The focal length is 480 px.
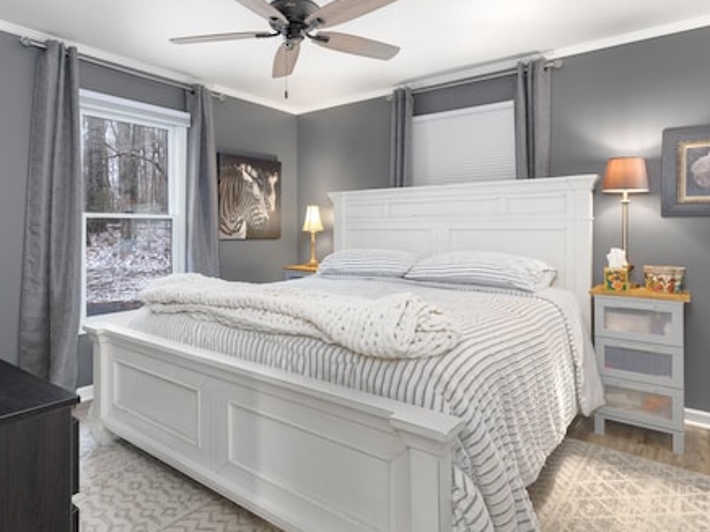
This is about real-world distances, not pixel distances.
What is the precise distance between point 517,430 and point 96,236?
314cm

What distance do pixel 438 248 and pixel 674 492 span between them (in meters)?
2.02

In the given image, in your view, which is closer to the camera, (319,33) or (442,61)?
(319,33)

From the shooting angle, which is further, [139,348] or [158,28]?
[158,28]

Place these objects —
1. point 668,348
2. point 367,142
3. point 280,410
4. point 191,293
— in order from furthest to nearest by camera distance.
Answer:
point 367,142 > point 668,348 > point 191,293 > point 280,410

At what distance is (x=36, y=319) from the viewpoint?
2.96 meters

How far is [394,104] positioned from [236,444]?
3.15 meters

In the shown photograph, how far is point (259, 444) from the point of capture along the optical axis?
1.87 metres

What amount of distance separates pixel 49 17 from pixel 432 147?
9.52 ft

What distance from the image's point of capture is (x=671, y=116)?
3.07 m

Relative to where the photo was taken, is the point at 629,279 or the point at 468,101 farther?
the point at 468,101

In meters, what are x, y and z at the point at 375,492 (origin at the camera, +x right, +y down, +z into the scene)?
(0.06, 0.70, 1.55)

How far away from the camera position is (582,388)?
2553 mm

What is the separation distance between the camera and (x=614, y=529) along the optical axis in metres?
2.06

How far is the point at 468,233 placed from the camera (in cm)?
367

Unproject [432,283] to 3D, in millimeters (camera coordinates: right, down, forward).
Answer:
(501, 112, 3233)

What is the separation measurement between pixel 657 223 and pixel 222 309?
2750mm

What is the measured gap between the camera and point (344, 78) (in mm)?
3944

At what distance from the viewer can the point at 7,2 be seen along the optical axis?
8.15 ft

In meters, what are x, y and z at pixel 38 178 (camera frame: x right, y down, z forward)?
(-2.06, -0.57, 2.92)

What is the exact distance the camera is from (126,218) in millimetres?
3641

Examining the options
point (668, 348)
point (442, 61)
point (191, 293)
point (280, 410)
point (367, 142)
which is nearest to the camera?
point (280, 410)

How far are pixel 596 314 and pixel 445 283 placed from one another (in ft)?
2.90
